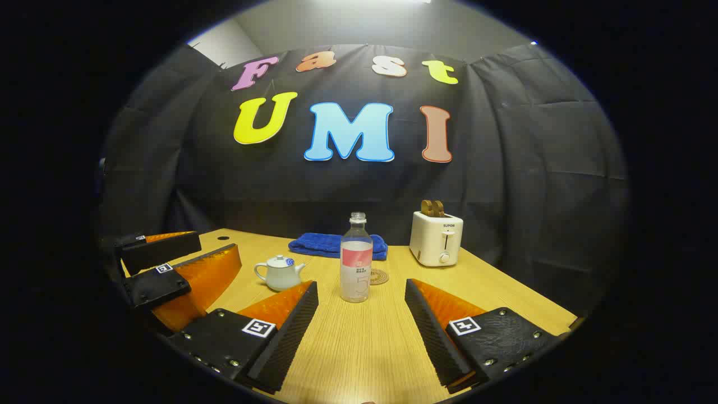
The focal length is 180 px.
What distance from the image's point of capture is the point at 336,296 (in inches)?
12.50

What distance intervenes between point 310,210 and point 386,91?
2.225 ft

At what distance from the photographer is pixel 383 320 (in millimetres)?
243

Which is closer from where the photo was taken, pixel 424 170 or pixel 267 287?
pixel 267 287

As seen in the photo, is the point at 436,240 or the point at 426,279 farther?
the point at 436,240

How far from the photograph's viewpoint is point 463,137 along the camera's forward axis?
2.160 ft

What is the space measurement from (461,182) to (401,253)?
0.43 m

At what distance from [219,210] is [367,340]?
0.87 m

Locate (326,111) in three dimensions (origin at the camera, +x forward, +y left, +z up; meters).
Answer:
(0.630, 0.140, 0.446)

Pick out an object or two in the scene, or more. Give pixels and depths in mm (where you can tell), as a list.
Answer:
- folded blue towel (322, 246): 544 mm
- water bottle (355, 258)
- coaster (379, 276): 411 mm
- pale wooden table (359, 348)
- white toaster (436, 238): 442 mm

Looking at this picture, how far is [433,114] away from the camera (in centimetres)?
65.3

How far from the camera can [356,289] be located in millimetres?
291

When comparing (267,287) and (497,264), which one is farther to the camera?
(497,264)

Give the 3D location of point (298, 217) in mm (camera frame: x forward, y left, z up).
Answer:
(671, 241, -50)

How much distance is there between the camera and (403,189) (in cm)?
67.1

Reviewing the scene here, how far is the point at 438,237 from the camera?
44.0 cm

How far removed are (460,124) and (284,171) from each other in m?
0.81

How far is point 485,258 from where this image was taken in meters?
0.65
